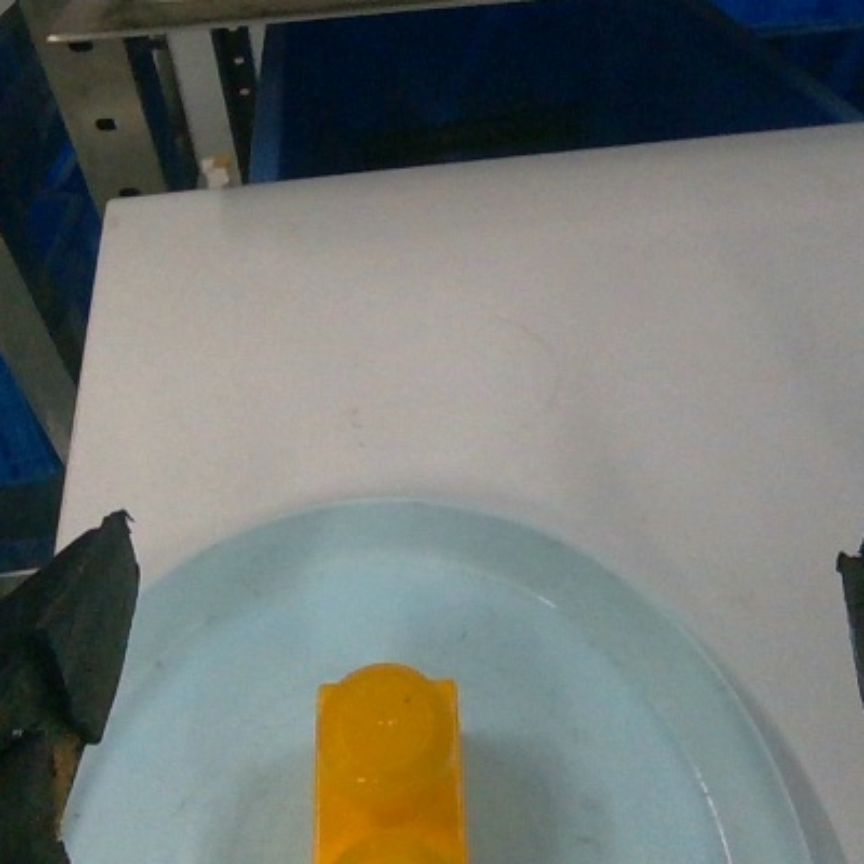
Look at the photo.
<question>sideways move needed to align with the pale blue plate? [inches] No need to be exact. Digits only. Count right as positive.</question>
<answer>2</answer>
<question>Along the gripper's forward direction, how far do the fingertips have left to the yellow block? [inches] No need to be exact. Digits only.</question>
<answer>1</answer>
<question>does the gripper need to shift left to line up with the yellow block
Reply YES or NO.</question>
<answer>YES.</answer>
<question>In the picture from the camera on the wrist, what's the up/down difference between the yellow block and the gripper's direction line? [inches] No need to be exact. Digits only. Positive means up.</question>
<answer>-3</answer>
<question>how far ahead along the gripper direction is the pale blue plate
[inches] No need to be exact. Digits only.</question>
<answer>4</answer>
